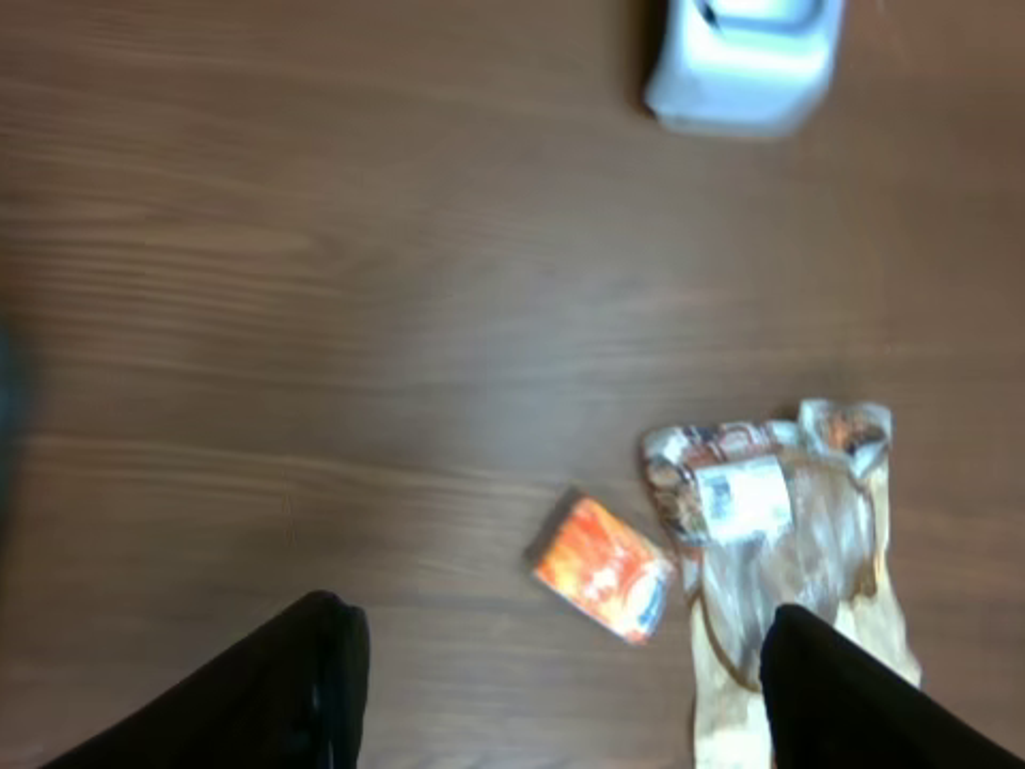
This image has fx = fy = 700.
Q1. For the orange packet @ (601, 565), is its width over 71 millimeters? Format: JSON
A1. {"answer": false}

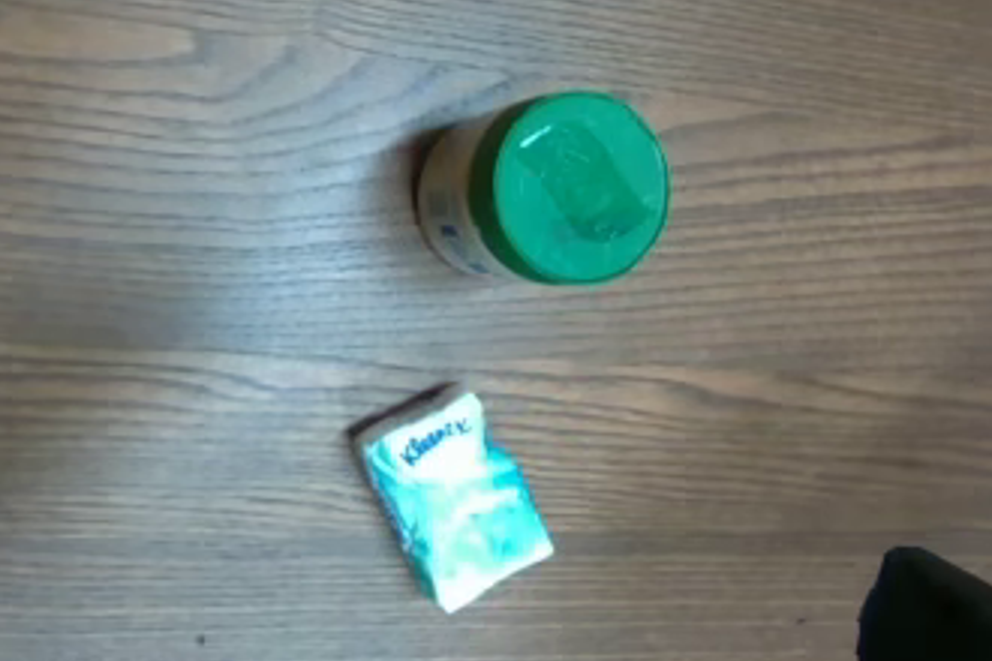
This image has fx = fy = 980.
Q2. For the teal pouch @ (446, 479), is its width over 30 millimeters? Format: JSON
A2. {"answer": true}

